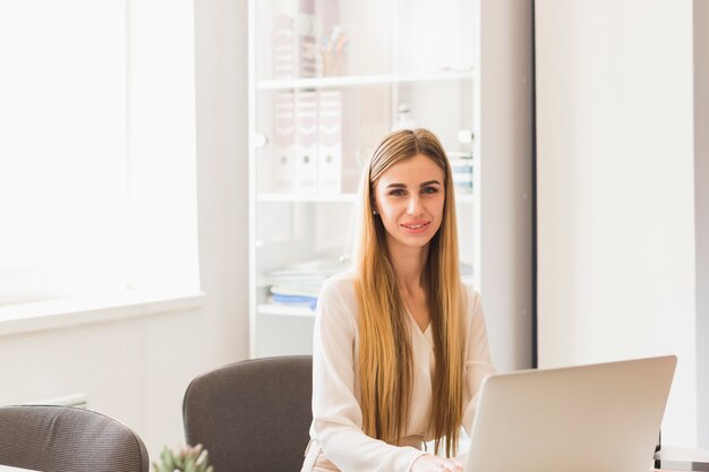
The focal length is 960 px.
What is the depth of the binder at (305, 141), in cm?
321.5
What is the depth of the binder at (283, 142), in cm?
324.0
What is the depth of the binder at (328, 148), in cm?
318.6
